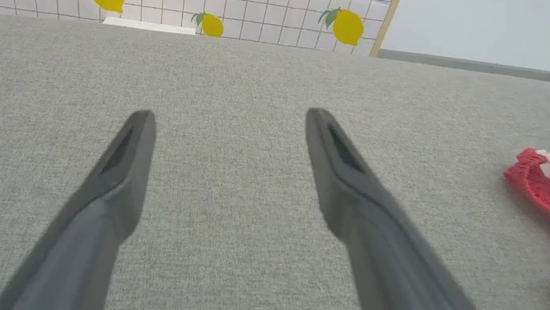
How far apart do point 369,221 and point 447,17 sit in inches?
49.18

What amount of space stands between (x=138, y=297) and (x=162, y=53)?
24.5 cm

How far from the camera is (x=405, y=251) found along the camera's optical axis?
0.280 ft

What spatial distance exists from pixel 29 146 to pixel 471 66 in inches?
52.78

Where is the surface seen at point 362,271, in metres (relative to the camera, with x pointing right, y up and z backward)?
(0.018, -0.025, -0.092)

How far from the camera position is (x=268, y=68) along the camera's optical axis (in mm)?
383

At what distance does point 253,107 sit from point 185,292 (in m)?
0.165

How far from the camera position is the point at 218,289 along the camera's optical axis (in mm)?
204

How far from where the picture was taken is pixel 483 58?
1.290 metres

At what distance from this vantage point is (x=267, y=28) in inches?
36.60

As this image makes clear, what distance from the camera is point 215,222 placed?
23.0cm

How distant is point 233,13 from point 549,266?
785mm

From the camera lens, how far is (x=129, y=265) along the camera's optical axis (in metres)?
0.198

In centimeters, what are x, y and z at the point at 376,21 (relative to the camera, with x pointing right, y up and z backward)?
(24.6, 32.8, -96.0)

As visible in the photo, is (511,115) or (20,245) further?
(511,115)

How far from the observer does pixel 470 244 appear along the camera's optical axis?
26.7 cm

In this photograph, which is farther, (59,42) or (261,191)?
(59,42)

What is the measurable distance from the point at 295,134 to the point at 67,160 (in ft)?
0.545

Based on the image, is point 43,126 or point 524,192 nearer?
point 43,126

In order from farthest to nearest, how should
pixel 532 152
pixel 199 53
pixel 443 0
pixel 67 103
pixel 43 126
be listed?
1. pixel 443 0
2. pixel 199 53
3. pixel 532 152
4. pixel 67 103
5. pixel 43 126

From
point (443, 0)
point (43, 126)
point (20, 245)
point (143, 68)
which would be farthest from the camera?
point (443, 0)

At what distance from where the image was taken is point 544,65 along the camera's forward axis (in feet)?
4.401

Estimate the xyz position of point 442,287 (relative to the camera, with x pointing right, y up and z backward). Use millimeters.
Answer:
(30, -23, -79)
